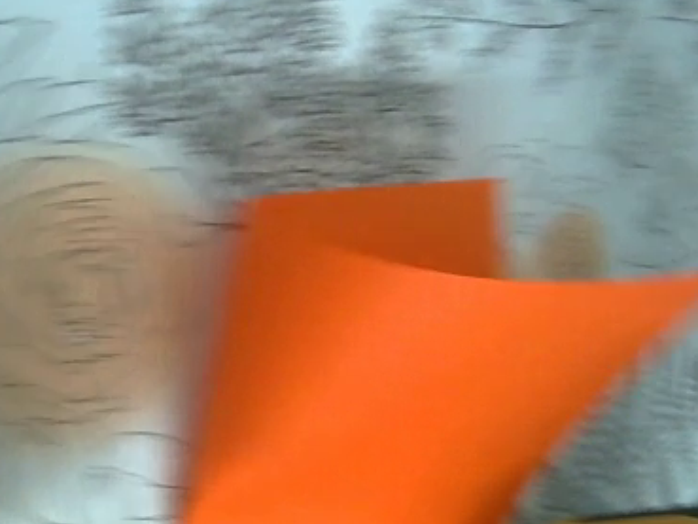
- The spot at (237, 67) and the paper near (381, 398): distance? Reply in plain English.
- ~66 mm
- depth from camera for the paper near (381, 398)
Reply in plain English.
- Depth: 145 mm.
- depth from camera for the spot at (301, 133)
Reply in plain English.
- About 135 mm.
